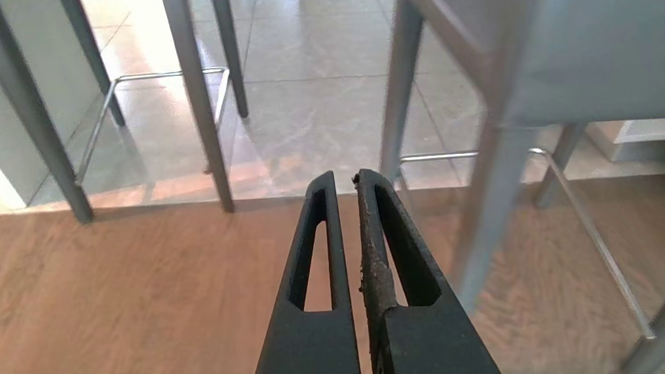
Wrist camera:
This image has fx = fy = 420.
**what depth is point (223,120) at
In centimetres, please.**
128.8

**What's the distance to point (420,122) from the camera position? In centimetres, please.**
125.9

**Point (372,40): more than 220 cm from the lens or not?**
No.

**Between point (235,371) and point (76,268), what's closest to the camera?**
point (235,371)

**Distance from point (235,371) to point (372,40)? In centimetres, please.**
135.4

